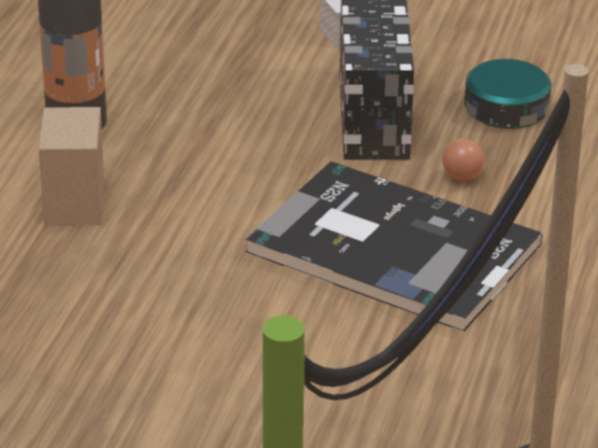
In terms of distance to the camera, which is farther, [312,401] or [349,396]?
[312,401]

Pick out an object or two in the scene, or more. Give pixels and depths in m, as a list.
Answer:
- ball (462,160): 2.013 m
- box (71,166): 1.935 m

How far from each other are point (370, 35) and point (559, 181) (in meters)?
0.588

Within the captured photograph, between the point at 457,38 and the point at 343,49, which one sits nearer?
the point at 343,49

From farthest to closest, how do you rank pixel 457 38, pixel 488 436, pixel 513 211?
pixel 457 38
pixel 488 436
pixel 513 211

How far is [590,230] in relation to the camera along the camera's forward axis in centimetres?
197.4

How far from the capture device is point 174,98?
2.157 meters

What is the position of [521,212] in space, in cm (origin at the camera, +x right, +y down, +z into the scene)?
(20.7, -1.1, 199.7)

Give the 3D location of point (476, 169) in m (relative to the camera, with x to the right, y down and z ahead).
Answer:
(0.167, -0.051, 2.019)

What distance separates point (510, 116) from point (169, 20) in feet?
1.336

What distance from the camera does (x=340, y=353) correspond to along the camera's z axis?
182.1 cm

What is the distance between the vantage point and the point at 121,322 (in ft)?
6.081

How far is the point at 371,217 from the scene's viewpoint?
1.962m

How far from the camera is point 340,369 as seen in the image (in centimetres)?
150.2

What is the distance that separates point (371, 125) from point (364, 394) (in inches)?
14.03

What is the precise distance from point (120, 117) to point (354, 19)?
0.829 ft

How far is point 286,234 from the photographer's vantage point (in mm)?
1938

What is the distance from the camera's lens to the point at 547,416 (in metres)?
1.625
